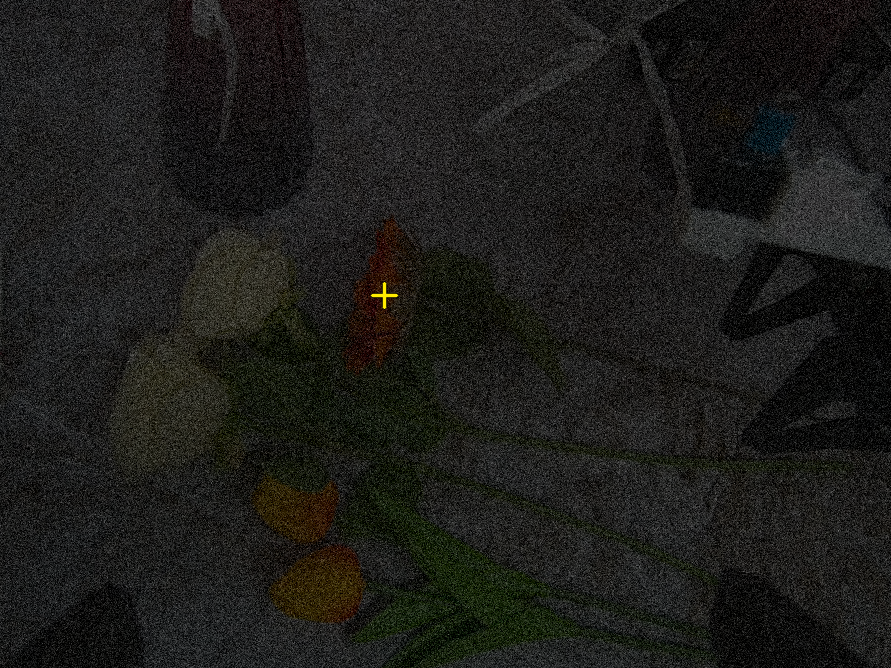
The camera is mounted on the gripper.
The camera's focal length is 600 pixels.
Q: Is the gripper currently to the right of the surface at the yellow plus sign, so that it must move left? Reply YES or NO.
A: YES
